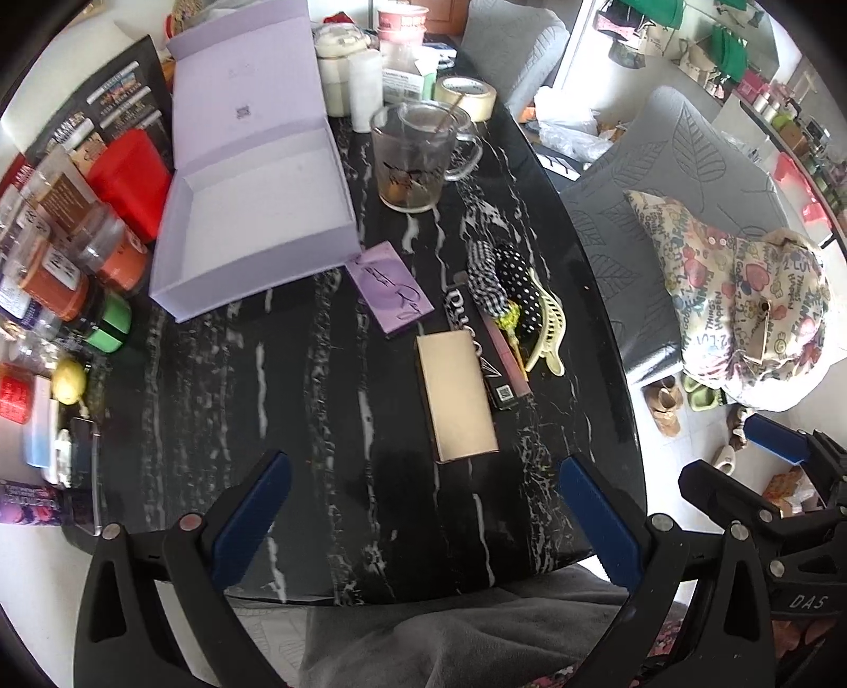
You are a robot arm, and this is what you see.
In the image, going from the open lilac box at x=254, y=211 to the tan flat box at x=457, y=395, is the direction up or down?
down
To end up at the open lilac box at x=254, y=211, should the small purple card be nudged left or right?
left
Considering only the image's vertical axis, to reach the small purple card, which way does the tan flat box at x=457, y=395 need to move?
up
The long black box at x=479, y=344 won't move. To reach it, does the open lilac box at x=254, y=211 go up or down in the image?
down
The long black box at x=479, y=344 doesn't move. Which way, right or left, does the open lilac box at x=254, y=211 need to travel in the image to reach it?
right
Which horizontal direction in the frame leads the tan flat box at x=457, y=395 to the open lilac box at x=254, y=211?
left
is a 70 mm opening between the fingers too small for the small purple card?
nope
